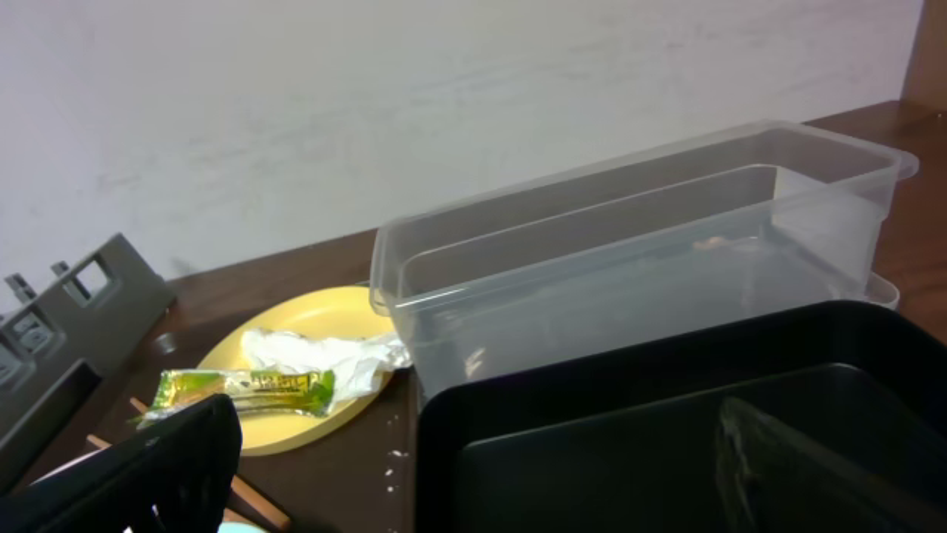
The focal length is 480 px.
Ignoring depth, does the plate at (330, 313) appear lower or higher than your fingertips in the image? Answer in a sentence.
In the image, the plate at (330, 313) appears higher than the fingertips.
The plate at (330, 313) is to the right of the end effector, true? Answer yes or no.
No.
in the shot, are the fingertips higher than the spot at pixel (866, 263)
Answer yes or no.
No.
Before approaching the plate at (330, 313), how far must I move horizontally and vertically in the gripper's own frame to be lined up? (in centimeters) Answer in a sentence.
To line the gripper up with the plate at (330, 313) in its own frame, it should move 13.5 centimeters left and 16.3 centimeters down.
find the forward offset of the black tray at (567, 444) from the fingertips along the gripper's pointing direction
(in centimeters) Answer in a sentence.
Projected onto the approach axis, the distance from the fingertips to the black tray at (567, 444) comes to 14.1 centimeters.
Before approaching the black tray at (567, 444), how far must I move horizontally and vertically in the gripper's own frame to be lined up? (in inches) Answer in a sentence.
To line the gripper up with the black tray at (567, 444) in its own frame, it should move 2.2 inches right and 5.6 inches down.
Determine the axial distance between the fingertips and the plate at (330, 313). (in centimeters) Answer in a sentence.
The along-axis distance from the fingertips to the plate at (330, 313) works out to 32.8 centimeters.
